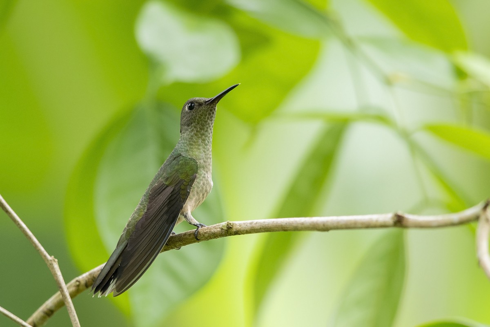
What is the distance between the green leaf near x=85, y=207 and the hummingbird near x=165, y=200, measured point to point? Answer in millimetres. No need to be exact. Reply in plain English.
The vector from the green leaf near x=85, y=207 to the hummingbird near x=165, y=200 has a length of 139 mm.

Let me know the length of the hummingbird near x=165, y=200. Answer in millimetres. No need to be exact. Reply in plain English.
The true length of the hummingbird near x=165, y=200, not its pixel size, is 111 mm.

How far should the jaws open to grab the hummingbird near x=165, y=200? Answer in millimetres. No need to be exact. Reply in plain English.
The physical width of the hummingbird near x=165, y=200 comes out to 31 mm.

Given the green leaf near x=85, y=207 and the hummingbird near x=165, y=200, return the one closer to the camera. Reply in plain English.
For the green leaf near x=85, y=207 versus the hummingbird near x=165, y=200, closer to the camera is the hummingbird.

